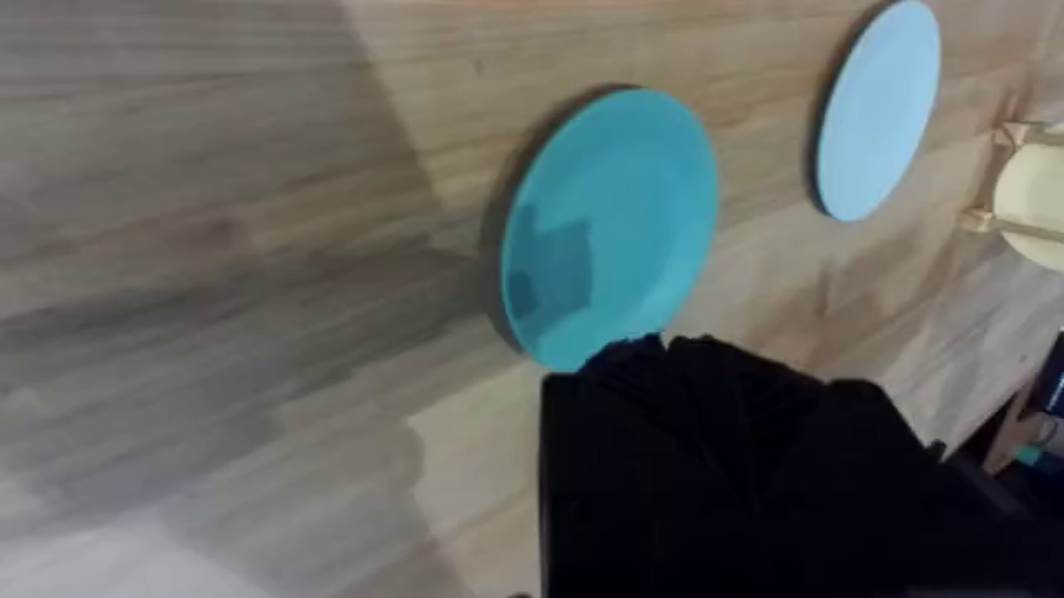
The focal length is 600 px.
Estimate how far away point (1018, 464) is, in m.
2.17
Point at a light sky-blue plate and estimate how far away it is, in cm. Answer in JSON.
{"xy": [881, 102], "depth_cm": 33.1}
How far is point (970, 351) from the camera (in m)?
0.65
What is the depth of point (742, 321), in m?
0.34
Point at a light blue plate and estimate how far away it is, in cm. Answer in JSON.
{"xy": [610, 221], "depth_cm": 24.0}
